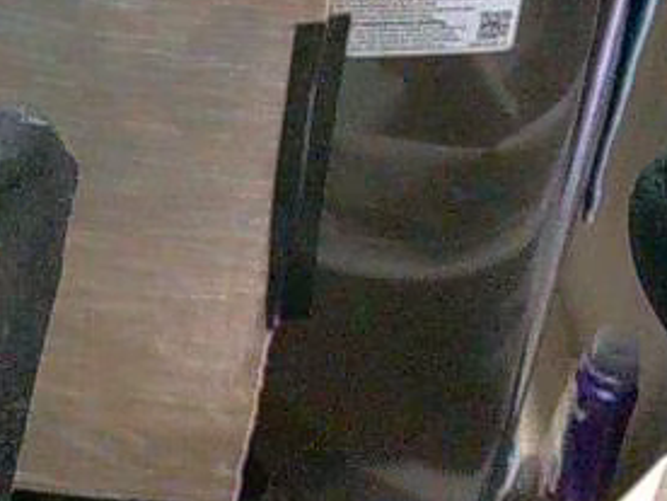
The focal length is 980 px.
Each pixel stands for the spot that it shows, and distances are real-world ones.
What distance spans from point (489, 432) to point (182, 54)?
24.9 centimetres

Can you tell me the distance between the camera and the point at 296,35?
294 millimetres

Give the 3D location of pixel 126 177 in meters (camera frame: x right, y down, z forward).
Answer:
(-0.070, -0.025, 0.325)

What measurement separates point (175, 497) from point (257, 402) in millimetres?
67

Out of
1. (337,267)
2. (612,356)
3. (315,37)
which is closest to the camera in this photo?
(315,37)

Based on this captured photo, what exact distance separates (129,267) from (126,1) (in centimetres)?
10.7

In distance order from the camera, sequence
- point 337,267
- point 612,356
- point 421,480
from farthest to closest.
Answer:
point 612,356
point 421,480
point 337,267

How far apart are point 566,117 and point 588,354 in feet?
2.203

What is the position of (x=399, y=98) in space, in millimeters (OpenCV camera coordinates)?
(22, -51, 322)

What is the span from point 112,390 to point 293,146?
13.5 centimetres

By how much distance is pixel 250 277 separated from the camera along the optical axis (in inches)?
14.18

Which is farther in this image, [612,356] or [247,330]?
[612,356]

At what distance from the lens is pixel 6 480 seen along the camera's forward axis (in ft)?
0.276

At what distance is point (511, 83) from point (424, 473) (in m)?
0.225

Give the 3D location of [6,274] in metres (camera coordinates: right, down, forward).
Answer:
(-0.028, 0.002, 0.083)

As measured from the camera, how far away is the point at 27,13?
283mm

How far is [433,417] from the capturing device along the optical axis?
451 millimetres

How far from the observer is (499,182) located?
359 millimetres

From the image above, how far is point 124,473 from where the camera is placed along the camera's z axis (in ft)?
1.398

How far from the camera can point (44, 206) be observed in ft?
0.314

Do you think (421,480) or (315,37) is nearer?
(315,37)

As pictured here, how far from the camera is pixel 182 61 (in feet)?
0.972
